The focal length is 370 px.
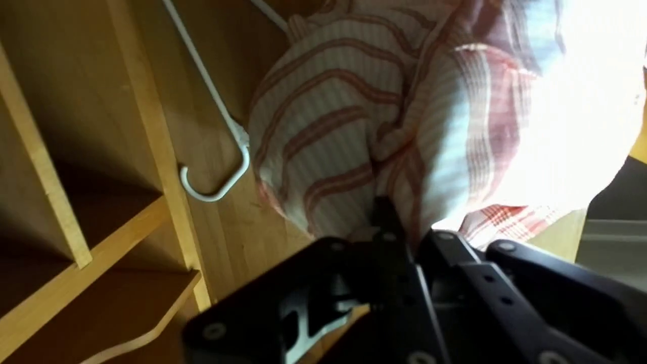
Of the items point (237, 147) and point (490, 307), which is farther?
point (237, 147)

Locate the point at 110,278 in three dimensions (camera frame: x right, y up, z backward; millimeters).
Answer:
(-187, -82, -323)

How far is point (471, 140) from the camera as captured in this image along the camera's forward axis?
14.6cm

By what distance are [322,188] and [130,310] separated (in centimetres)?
21.4

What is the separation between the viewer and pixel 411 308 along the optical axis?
86mm

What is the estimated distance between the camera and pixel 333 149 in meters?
0.16

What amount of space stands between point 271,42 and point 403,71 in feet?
0.79

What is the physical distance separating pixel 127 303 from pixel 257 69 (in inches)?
9.85

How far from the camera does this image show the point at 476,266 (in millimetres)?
103

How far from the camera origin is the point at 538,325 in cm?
7.9

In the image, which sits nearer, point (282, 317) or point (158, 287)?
point (282, 317)

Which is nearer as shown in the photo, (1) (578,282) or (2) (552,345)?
(2) (552,345)

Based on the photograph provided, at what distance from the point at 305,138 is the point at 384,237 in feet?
0.21

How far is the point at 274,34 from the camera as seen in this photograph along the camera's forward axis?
0.37 meters

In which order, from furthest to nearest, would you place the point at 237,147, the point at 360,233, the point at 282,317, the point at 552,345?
the point at 237,147
the point at 360,233
the point at 282,317
the point at 552,345

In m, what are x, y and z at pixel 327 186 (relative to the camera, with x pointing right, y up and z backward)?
(0.001, -0.001, -0.164)

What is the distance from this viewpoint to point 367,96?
169mm

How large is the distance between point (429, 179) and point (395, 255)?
40 mm

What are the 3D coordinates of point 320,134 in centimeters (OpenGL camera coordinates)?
(-0.2, 2.2, -16.6)

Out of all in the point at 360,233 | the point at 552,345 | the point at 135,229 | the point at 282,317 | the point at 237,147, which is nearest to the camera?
the point at 552,345

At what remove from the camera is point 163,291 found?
0.31 m

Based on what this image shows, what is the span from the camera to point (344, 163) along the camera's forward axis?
16.3 centimetres

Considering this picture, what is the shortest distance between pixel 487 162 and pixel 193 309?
29.8 cm
